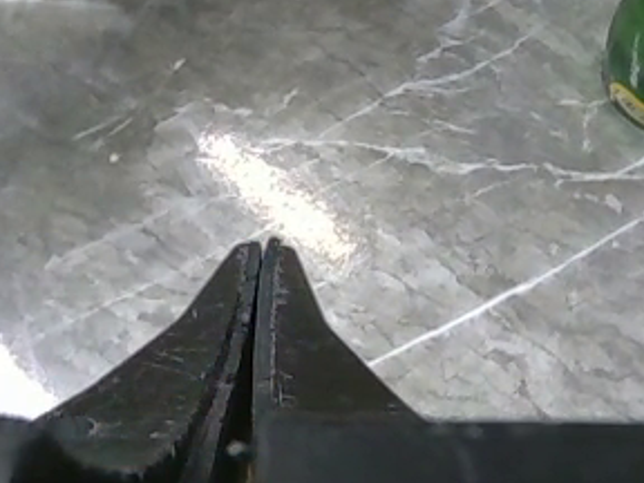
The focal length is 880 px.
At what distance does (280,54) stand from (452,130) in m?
0.09

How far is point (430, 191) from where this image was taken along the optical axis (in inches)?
15.81

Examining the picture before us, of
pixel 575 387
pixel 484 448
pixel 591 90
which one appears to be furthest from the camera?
pixel 591 90

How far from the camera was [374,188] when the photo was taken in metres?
0.40

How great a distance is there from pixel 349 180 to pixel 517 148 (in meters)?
0.08

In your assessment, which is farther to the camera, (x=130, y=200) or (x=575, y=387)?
(x=130, y=200)

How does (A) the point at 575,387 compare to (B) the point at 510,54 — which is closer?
(A) the point at 575,387

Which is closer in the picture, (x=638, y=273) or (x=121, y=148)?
(x=638, y=273)

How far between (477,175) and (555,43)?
75 mm

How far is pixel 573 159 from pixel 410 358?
0.381ft

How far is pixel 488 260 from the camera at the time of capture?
393mm

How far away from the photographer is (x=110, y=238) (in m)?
0.41

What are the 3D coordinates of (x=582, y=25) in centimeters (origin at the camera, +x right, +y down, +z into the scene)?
(12.3, -10.2, 41.2)

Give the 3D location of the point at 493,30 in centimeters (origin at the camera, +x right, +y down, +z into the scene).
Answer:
(8.2, -10.1, 41.5)

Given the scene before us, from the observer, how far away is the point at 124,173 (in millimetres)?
416

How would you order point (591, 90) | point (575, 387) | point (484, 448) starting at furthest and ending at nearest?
point (591, 90) → point (575, 387) → point (484, 448)

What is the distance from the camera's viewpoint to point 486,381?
1.258ft

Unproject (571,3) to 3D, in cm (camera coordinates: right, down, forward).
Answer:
(11.9, -11.4, 41.4)

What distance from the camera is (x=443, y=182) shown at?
402 mm

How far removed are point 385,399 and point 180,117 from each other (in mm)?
349

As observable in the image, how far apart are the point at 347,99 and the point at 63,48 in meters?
0.15

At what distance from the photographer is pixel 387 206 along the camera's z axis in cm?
40.2

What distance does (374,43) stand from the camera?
0.42m
